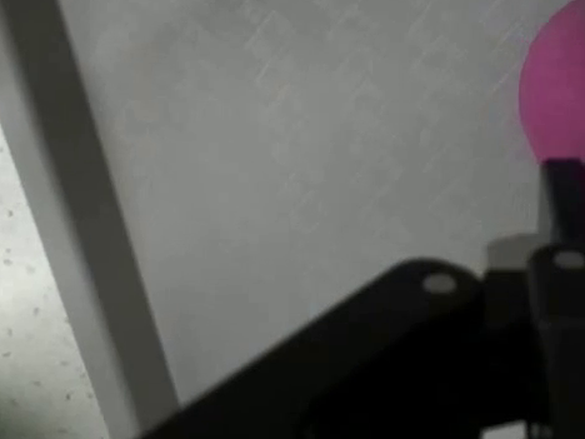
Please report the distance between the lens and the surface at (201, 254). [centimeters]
about 30.2 cm
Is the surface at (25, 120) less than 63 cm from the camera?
yes
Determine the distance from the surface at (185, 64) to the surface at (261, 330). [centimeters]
about 9.7 cm
